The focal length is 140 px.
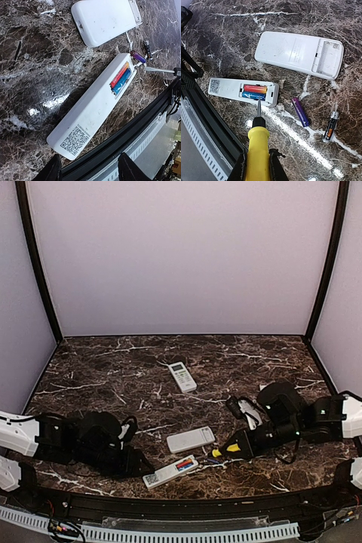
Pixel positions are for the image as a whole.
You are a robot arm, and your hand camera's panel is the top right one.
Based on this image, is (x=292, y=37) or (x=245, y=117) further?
(x=245, y=117)

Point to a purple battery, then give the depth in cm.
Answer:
[300, 111], 18.2 cm

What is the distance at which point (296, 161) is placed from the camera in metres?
0.182

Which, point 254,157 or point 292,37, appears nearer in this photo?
point 254,157

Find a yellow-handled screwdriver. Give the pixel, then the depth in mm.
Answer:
(258,147), 94 mm

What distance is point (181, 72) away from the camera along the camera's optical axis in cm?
18.4

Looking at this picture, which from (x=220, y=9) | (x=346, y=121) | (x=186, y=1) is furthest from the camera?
(x=186, y=1)

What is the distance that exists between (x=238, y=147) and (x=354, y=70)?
22.7 cm

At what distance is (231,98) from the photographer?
22.6 cm

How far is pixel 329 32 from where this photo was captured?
18.1cm

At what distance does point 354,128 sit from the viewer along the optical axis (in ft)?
0.500

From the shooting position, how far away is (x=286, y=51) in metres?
0.191

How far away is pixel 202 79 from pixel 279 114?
21.8 cm

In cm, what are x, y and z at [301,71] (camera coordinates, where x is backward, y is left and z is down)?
(-18.1, -4.0, -2.5)

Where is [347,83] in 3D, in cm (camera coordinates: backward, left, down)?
(-16.4, -10.0, -0.9)

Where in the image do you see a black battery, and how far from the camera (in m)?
(330, 127), 0.160 m

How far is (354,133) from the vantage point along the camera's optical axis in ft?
0.496

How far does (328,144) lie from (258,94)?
123mm

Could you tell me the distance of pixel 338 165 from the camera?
15.4 centimetres

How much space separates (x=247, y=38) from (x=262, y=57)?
7.3cm
